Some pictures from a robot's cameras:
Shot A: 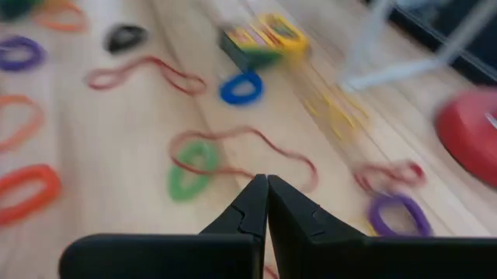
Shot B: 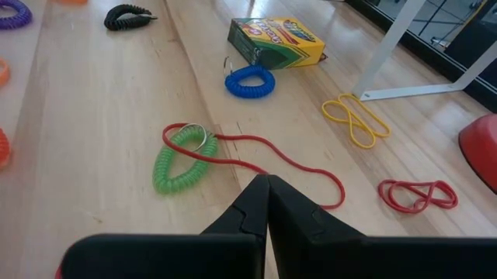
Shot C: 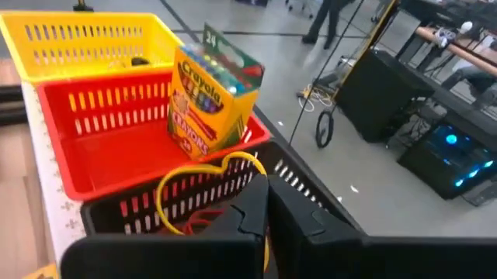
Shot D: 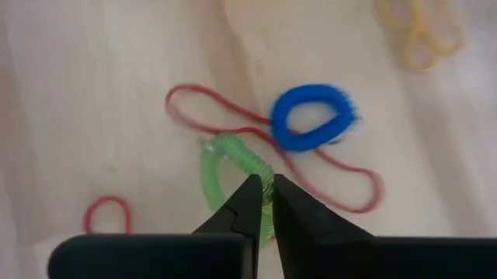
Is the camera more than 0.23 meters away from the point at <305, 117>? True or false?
false

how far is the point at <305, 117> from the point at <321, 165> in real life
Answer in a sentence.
That's roughly 0.033 meters.

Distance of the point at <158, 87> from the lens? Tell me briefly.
Around 0.150 meters.

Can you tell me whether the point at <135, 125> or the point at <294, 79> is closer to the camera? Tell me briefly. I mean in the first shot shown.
The point at <135, 125>, I think.

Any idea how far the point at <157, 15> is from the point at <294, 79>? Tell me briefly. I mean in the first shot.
Straight line: 0.224 meters.

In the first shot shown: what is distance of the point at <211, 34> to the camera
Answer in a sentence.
The point at <211, 34> sits about 0.357 meters away.

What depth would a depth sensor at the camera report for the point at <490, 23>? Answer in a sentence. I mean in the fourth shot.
I'd estimate 0.209 meters.

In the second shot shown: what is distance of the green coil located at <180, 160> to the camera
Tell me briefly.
Roughly 0.185 meters from the viewpoint.

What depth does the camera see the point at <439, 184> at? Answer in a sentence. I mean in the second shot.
I'd estimate 0.225 meters.

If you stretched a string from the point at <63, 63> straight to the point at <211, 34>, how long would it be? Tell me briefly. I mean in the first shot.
~0.187 meters

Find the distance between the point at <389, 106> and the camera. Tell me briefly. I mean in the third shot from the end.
0.297 meters.

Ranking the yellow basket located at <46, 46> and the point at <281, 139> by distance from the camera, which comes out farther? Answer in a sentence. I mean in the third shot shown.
The point at <281, 139> sits farther back.

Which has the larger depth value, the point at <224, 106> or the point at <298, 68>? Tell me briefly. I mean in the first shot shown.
Looks like the point at <298, 68>.

